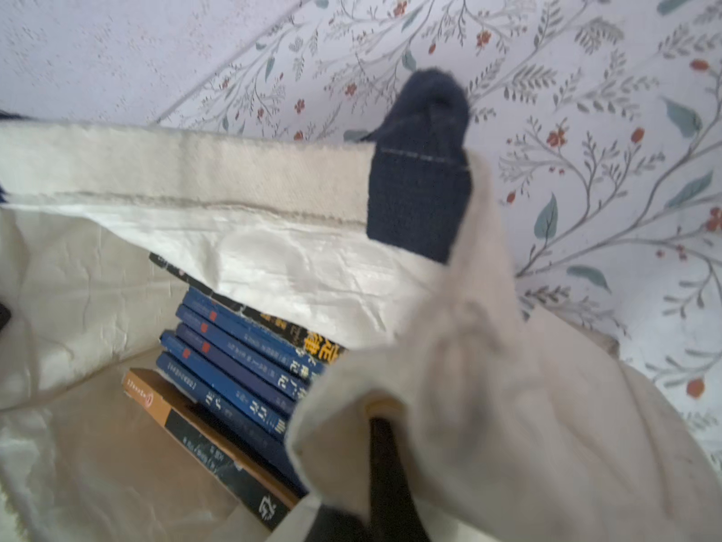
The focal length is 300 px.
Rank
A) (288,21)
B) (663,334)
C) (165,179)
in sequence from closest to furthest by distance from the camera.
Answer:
1. (165,179)
2. (663,334)
3. (288,21)

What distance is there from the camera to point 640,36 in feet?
0.68

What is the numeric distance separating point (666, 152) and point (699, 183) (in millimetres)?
26

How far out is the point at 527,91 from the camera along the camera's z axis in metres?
0.24

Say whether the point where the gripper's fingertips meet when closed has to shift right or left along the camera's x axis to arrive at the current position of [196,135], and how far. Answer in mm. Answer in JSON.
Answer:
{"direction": "left", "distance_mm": 58}

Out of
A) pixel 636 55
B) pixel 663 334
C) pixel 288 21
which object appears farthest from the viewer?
pixel 288 21

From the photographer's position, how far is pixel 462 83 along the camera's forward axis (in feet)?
0.89

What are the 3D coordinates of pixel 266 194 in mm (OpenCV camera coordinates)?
(-32, -24, 102)

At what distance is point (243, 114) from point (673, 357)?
1.654ft

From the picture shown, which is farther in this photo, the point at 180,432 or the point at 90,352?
the point at 90,352

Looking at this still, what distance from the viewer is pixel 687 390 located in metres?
0.17

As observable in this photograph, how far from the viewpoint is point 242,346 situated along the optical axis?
18.7 cm

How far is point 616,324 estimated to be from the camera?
0.19 meters

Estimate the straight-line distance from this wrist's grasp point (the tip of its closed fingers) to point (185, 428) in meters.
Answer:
0.14

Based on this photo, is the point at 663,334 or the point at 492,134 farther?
the point at 492,134

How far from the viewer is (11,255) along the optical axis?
0.18 meters

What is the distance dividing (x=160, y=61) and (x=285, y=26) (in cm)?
23.9

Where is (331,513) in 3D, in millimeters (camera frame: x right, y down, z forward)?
(-6, 46, 63)

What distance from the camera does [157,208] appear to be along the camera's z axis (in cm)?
11.4

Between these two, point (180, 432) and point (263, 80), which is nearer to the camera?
point (180, 432)

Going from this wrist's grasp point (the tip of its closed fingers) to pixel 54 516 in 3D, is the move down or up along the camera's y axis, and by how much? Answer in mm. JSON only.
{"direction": "down", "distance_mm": 79}

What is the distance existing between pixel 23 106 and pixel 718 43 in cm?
89.2

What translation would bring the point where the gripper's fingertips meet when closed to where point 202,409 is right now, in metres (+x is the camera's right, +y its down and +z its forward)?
(-0.102, 0.032, 0.099)

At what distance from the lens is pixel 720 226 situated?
6.90 inches

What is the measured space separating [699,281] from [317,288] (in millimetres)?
226

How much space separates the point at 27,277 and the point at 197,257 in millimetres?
142

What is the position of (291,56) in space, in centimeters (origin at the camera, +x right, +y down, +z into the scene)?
(-9.0, -26.3, 39.5)
